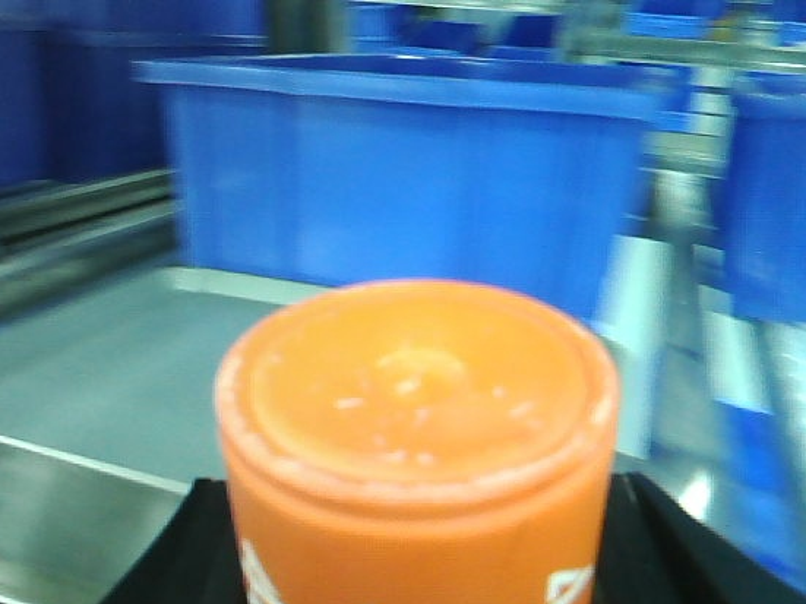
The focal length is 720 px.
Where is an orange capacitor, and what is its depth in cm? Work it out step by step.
Position in the image: (417, 427)
Endpoints: (230, 491), (606, 491)
Apparent span = 606 - 230 = 376 px
True span ~ 4.1 cm
Distance = focal length * true span / apparent span = 720 * 4.1 / 376 = 7.9 cm
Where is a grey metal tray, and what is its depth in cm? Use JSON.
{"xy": [103, 376], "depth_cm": 41.6}
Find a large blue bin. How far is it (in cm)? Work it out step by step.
Position in the image: (332, 168)
Endpoints: (181, 170), (635, 193)
Apparent span = sqrt((635 - 181)**2 + (193 - 170)**2) = 455 px
True span ~ 32.2 cm
Distance = focal length * true span / apparent span = 720 * 32.2 / 455 = 51.0 cm
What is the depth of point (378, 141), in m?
0.48
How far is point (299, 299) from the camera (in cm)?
51.7
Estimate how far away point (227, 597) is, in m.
0.09
